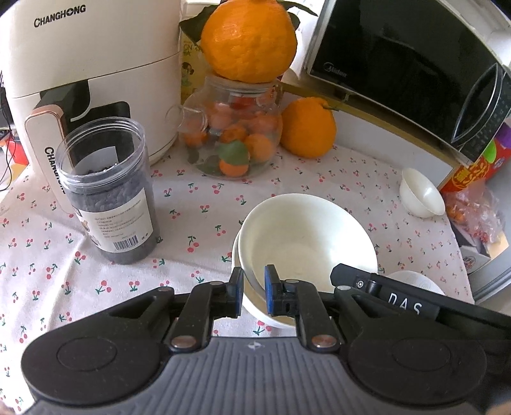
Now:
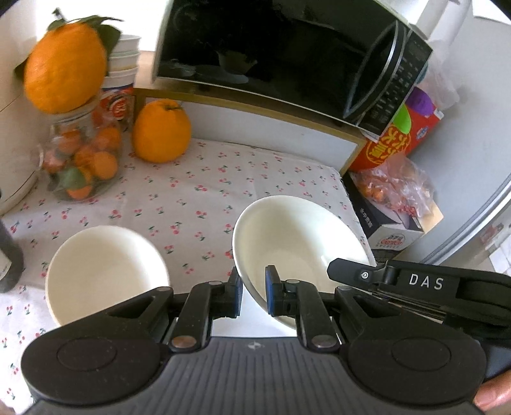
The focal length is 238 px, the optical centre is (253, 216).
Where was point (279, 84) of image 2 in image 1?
[409, 105]
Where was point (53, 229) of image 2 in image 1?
[201, 202]
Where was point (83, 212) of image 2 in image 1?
[238, 190]
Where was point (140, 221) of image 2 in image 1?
hidden
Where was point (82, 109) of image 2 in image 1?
[264, 86]
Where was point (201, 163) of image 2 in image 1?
[338, 164]
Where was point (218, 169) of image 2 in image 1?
[353, 173]
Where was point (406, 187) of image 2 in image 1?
[485, 213]
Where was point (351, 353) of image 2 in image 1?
on the gripper
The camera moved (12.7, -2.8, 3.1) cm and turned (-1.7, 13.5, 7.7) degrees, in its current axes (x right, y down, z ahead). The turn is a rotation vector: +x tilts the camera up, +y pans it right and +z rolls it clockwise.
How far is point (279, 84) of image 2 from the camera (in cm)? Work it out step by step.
In image 1: (409, 105)
Lens distortion: too large to triangulate
Depth by eye ≈ 34.1 cm
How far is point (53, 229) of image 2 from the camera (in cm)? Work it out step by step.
In image 1: (201, 202)
Lens distortion: too large to triangulate
Depth by eye ≈ 21.8 cm
